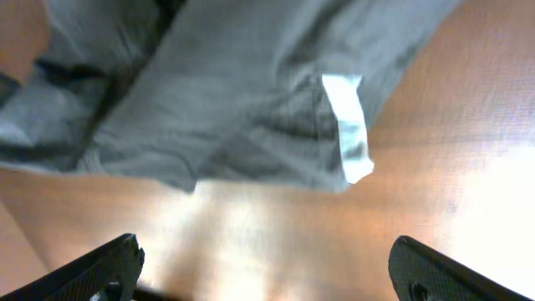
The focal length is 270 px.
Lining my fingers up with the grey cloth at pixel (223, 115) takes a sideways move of 46 mm to the left.
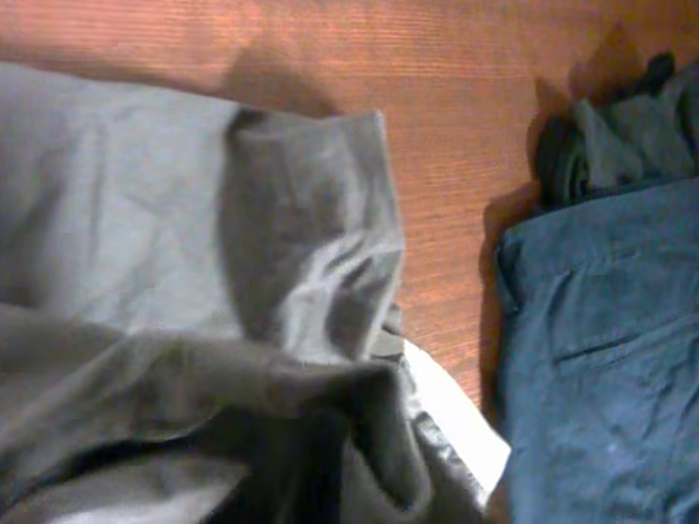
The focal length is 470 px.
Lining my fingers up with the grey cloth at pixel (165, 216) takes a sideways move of 87 mm to the left.
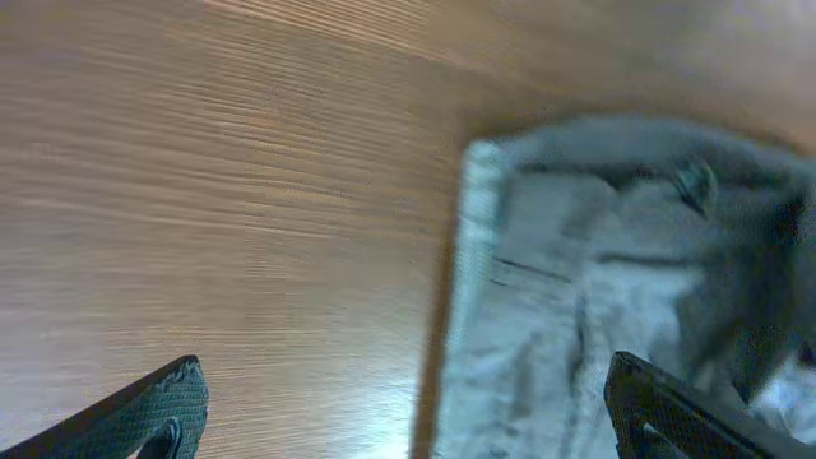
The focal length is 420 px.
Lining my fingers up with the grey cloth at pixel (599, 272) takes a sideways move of 135 mm to the right.
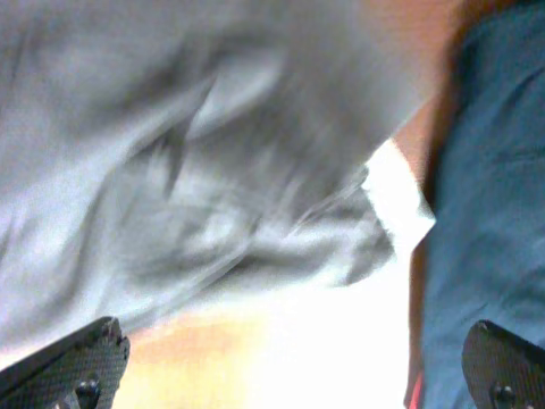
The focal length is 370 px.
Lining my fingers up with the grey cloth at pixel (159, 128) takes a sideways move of 92 mm to the left.
